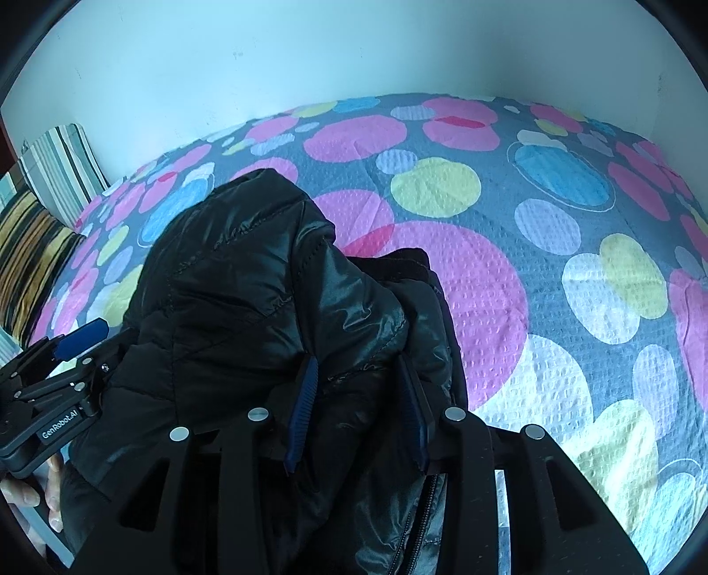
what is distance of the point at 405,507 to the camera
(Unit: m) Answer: 0.085 m
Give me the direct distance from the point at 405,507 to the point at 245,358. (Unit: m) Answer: 0.093 m
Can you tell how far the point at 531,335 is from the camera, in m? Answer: 0.156 m
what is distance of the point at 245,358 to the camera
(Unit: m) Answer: 0.109 m
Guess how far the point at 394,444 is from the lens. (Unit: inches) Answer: 3.9 in
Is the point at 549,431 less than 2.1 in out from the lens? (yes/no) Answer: No
